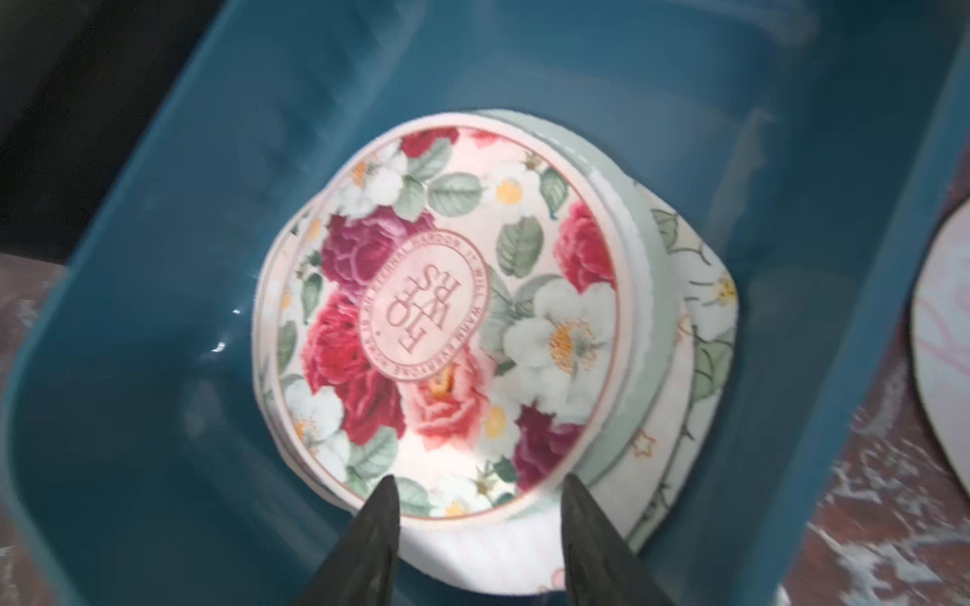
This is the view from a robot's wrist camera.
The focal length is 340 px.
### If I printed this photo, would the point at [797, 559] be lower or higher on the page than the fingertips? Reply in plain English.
In the photo, the point at [797, 559] appears lower than the fingertips.

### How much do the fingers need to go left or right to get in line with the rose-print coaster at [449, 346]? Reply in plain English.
Seen from the wrist camera, the rose-print coaster at [449, 346] is offset from the fingertips by 0.013 meters left.

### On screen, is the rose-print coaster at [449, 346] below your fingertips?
No.

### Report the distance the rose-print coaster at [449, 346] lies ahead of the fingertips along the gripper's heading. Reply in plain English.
Only counting the approach direction, the rose-print coaster at [449, 346] is forward of the fingertip plane by 0.064 meters.

